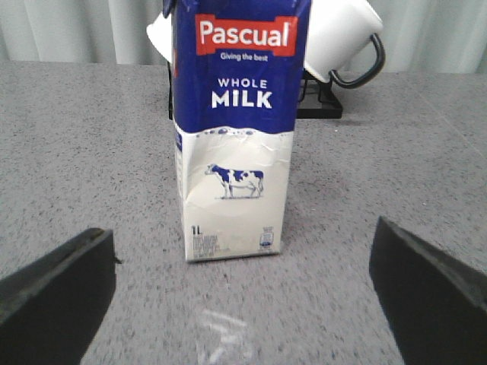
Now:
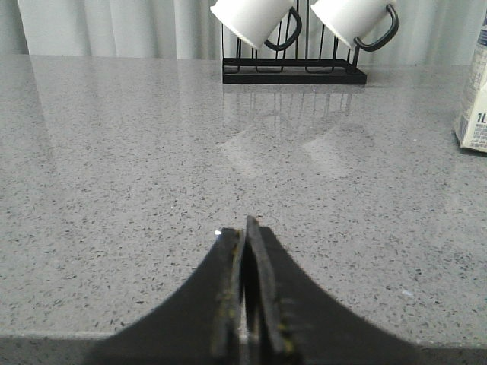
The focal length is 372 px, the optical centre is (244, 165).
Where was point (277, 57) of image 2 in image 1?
hidden
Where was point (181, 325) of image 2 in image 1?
on the gripper
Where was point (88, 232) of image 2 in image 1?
out of view
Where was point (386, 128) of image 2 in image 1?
[365, 219]
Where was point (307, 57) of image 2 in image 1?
hidden
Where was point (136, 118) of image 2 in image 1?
[42, 206]
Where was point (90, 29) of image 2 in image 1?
[3, 26]
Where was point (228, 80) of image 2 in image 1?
hidden
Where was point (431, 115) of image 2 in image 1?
[417, 187]
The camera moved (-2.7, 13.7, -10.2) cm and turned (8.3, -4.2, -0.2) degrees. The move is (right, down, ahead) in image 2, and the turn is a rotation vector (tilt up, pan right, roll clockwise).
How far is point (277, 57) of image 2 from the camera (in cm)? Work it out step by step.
Same point in image 1: hidden, so can't triangulate
Depth ≈ 70.2 cm
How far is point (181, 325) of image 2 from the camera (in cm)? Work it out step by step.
Same point in image 1: it moves with the camera, so can't triangulate
Depth ≈ 6.5 cm
